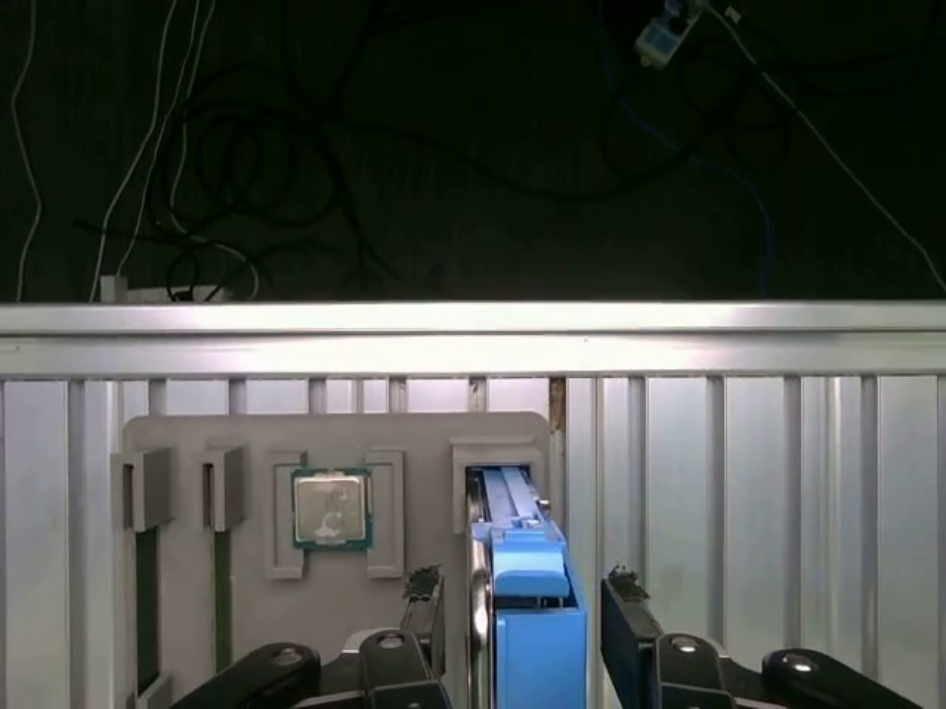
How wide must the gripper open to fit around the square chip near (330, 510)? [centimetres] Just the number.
3.6
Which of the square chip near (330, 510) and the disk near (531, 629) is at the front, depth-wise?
disk
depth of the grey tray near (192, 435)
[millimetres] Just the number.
279
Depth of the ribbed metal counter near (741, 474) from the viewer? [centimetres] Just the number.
29.4
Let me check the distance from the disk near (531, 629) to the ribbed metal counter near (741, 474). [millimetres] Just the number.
203
